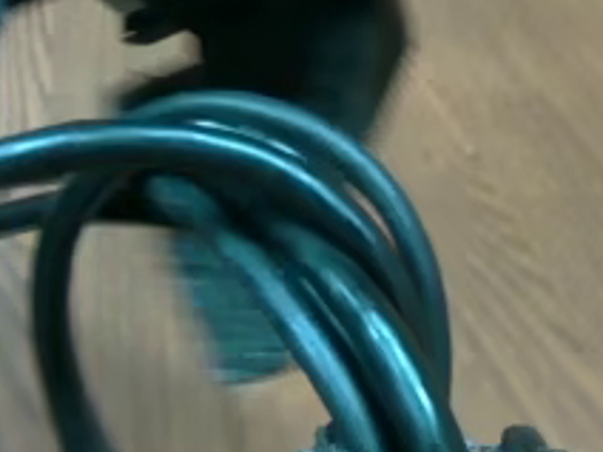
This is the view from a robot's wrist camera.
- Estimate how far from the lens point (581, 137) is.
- That's 26.4 inches.
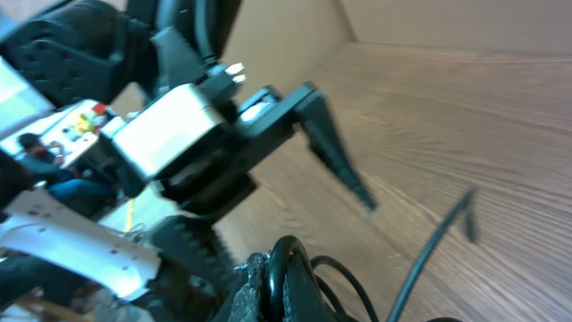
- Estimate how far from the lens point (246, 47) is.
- That's 36.9 inches.
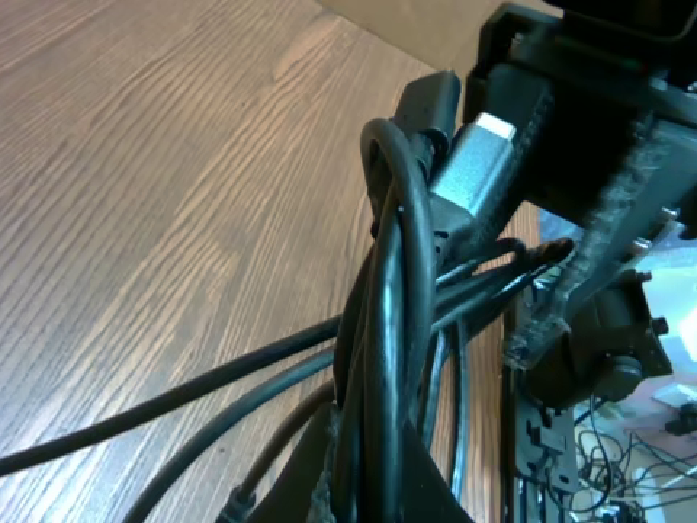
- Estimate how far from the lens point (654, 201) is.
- That's 5.0 inches.
